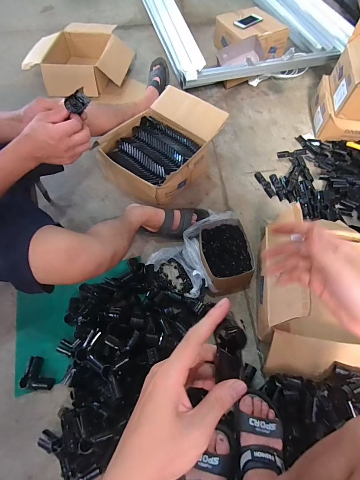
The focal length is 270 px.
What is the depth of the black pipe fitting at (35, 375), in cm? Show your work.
Edges: (19, 381), (55, 381)
True size ≈ 9.7 cm
Apparent size = 55 − 19 = 36 px
Distance = focal length × true size ÷ apparent size = 270 × 9.7 ÷ 36 = 72.8 cm
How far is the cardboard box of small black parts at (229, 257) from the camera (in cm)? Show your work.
Edges: (217, 220), (238, 292)
True size ≈ 24.6 cm
Apparent size = √((238 − 217)² + (292 − 220)²) = 75 px
Distance = focal length × true size ÷ apparent size = 270 × 24.6 ÷ 75 = 88.6 cm
